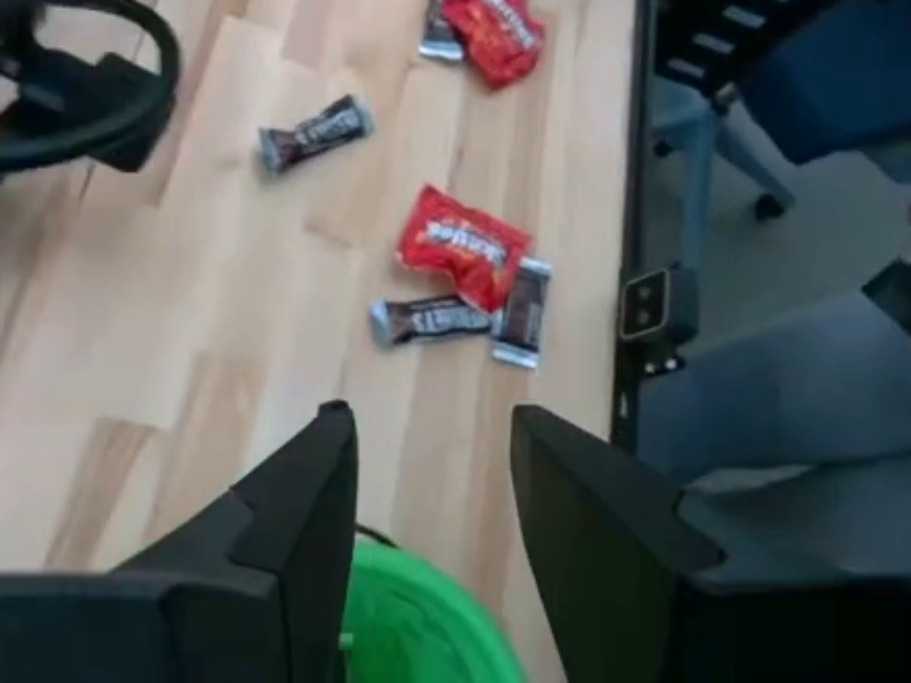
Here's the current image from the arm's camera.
[request] Does the red packet @ (x=459, y=243) appear on the left or right relative to the tool tip?
[reply] Right
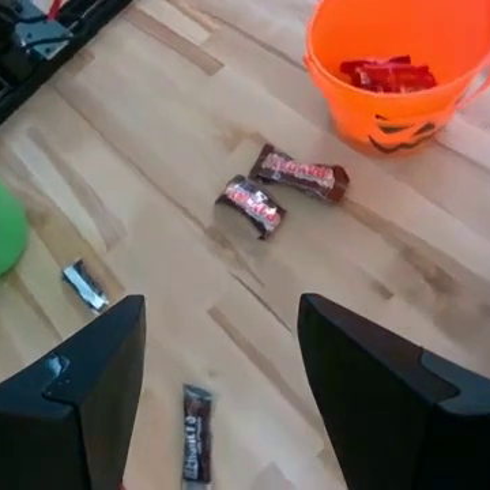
[request] Does the orange cup @ (x=455, y=33) appear on the left or right relative to the tool tip?
[reply] Right
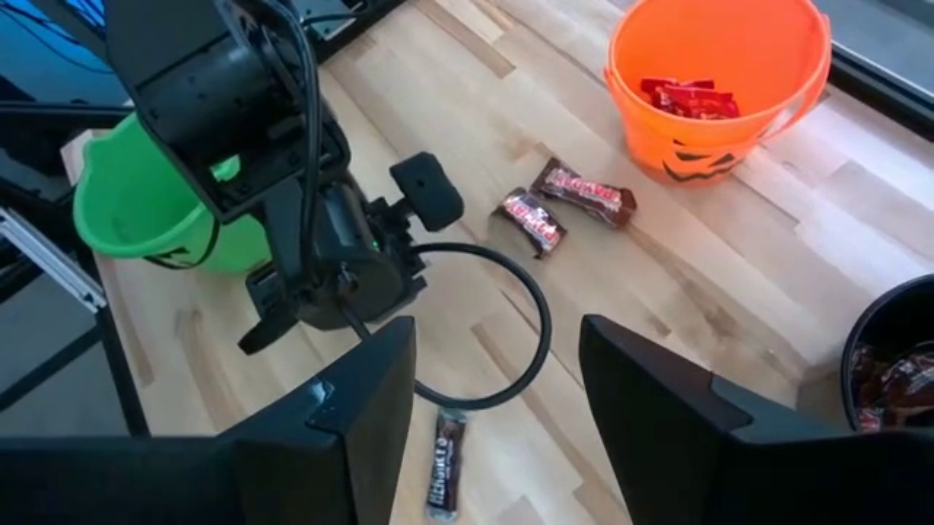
[request] Does the orange cup @ (x=750, y=44) appear on the left or right relative to the tool tip?
[reply] Right
